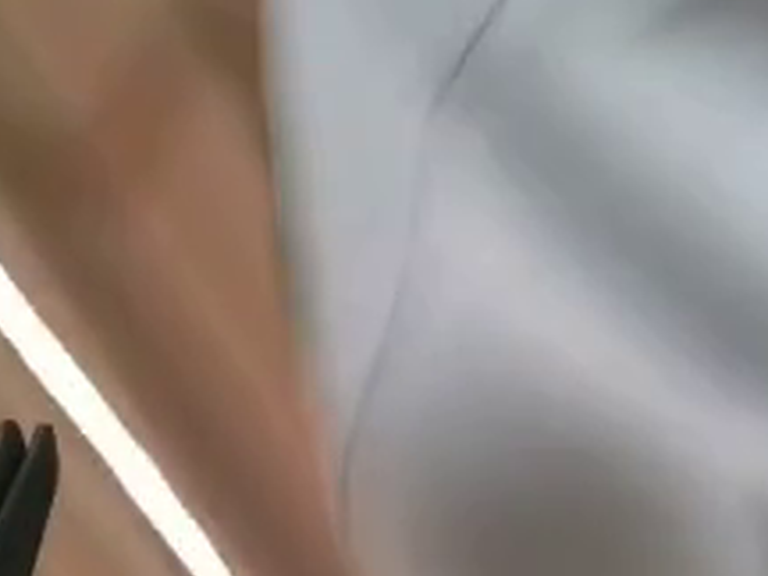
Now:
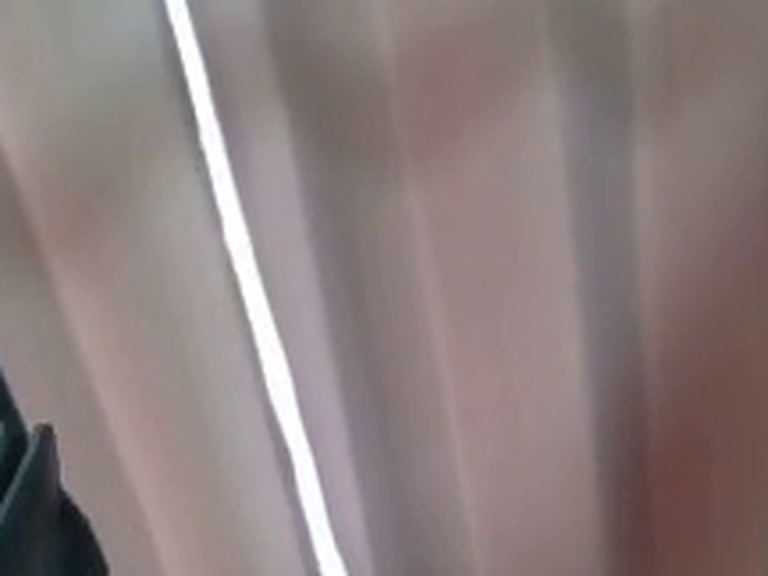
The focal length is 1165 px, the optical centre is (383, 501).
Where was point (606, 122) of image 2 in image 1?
[280, 115]
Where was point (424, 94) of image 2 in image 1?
[111, 137]
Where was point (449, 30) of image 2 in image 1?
[111, 80]
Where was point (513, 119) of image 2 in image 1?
[197, 135]
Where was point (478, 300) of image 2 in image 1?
[228, 292]
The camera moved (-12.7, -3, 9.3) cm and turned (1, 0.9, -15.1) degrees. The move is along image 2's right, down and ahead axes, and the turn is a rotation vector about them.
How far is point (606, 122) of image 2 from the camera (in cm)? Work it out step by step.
Match in image 1: (280, 115)
Lens distortion: small
Corrected for the turn = (280, 115) rotated by (-1, -0.9, 15.1) degrees = (363, 121)
Shift in x = 363 - 606 = -243 px
Pixels from centre = 363 - 383 = -20 px
Depth = (focal length * move right - pixels from centre * move ahead) / shift = (1165 * (-12.7) - (-20) * 9.3) / (-243) = (-14795.5 - (-186)) / (-243) = -14609.5 / (-243) = 60.1 cm
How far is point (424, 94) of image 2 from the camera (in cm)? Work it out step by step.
Match in image 1: (111, 137)
Lens distortion: small
Corrected for the turn = (111, 137) rotated by (-1, -0.9, 15.1) degrees = (195, 98)
Shift in x = 195 - 424 = -229 px
Pixels from centre = 195 - 383 = -188 px
Depth = (focal length * move right - pixels from centre * move ahead) / shift = (1165 * (-12.7) - (-188) * 9.3) / (-229) = (-14795.5 - (-1748.4)) / (-229) = -13047.1 / (-229) = 57.0 cm
